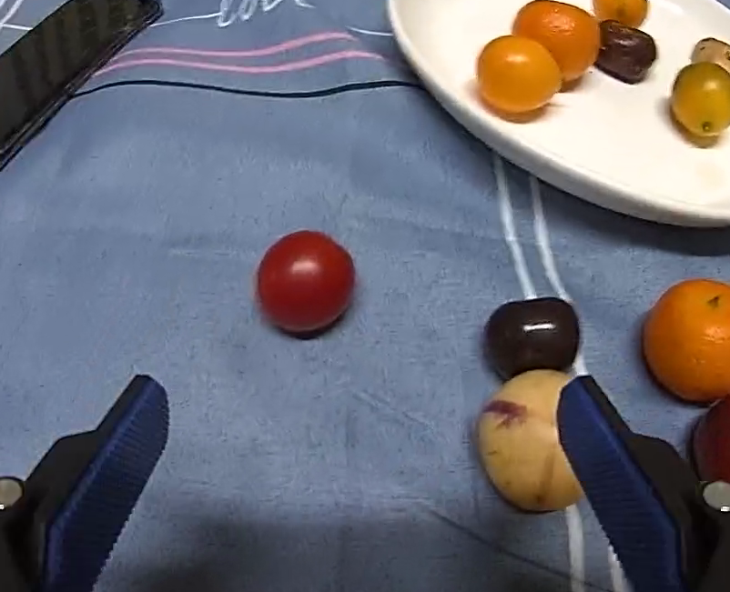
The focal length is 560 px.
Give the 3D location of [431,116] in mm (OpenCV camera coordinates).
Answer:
(30, -80, 242)

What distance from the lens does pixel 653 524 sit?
7.3 cm

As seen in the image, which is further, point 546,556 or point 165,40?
point 165,40

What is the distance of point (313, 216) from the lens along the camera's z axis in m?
0.212

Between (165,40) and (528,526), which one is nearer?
(528,526)

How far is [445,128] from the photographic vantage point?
0.787 feet

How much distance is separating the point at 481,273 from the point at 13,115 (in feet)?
0.767

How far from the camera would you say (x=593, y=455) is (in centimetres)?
9.7

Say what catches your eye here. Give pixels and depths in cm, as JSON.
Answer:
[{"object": "red tomato", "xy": [304, 280], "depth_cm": 17.2}]

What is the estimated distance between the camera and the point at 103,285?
7.50 inches

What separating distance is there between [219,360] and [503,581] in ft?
0.369

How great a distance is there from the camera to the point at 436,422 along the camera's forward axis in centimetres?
17.2

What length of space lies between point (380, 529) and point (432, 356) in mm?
61

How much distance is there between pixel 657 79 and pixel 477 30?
110mm

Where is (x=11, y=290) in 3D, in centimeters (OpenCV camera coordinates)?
(-13.6, 0.2, 18.5)

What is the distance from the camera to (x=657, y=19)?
305mm

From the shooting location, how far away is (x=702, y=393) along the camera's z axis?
0.519 ft

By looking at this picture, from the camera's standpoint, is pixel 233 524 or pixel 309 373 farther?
pixel 309 373
